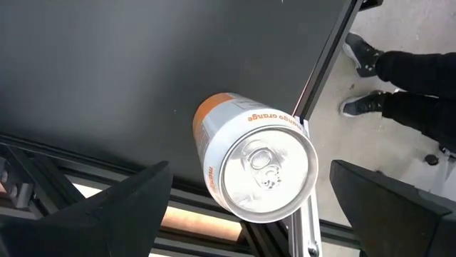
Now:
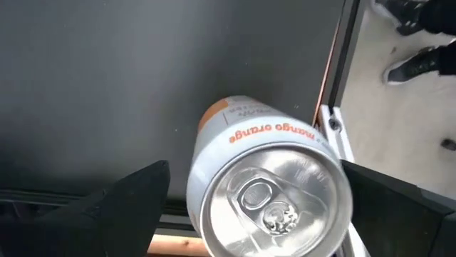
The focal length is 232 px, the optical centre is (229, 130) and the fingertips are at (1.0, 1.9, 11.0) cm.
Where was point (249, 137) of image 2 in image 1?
[262, 120]
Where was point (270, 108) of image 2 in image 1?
[269, 106]
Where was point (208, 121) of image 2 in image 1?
[216, 107]
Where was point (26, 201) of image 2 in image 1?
[21, 147]
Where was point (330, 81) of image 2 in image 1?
[305, 98]
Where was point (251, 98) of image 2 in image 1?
[248, 98]
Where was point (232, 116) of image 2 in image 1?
[245, 105]
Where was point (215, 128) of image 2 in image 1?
[231, 111]
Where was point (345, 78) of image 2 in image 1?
[317, 99]
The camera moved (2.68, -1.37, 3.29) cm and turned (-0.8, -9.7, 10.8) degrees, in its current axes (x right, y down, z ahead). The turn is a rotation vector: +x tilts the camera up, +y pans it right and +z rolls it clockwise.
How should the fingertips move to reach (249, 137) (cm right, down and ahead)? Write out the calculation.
Match in image 1: (262, 120)
Lens distortion: small
Without the rotation = (262, 120) rotated by (0.8, 9.7, -10.8) degrees = (300, 106)
Disparity in x = 300 - 249 = 51 px
Pixels from centre = 300 - 229 = 71 px
Depth = (focal length * move right - pixels from centre * move ahead) / disparity = (232 * 2.68 - 71 * 3.29) / 51 = (621.76 - 233.59) / 51 = 388.17 / 51 = 7.6 cm
Right of the camera = (x - centre x) * depth / focal length = (249 - 229) * 7.6 / 232 = 0.7 cm
Down from the camera = (y - centre y) * depth / focal length = (137 - 130) * 7.6 / 232 = 0.2 cm
Offset = (right, down, depth) - fingertips = (0.7, 0.2, 7.6) - (1.0, 1.9, 11.0) = (-0.3, -1.7, -3.4) cm
Is that point where the fingertips would close? no
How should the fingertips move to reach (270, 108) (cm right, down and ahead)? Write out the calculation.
Match in image 1: (269, 106)
Lens distortion: small
Without the rotation = (269, 106) rotated by (0.8, 9.7, -10.8) degrees = (305, 90)
Disparity in x = 305 - 270 = 35 px
Pixels from centre = 305 - 229 = 76 px
Depth = (focal length * move right - pixels from centre * move ahead) / disparity = (232 * 2.68 - 76 * 3.29) / 35 = (621.76 - 250.04) / 35 = 371.72 / 35 = 10.6 cm
Right of the camera = (x - centre x) * depth / focal length = (270 - 229) * 10.6 / 232 = 1.9 cm
Down from the camera = (y - centre y) * depth / focal length = (108 - 130) * 10.6 / 232 = -1.0 cm
Offset = (right, down, depth) - fingertips = (1.9, -1.0, 10.6) - (1.0, 1.9, 11.0) = (0.9, -2.9, -0.4) cm
Is that point where the fingertips would close? no
